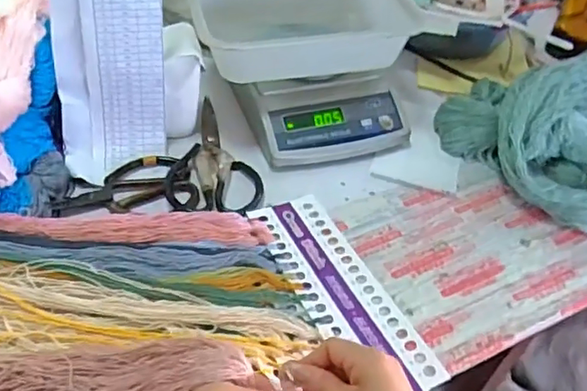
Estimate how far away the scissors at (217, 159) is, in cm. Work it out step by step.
Edge pixels: (207, 96), (207, 210)
Real size parallel to the image plane ≈ 13.9 cm
Apparent size = 210 - 96 = 114 px
Focal length ≈ 570 px
Depth = focal length · real size / apparent size = 570 · 13.9 / 114 = 69.5 cm
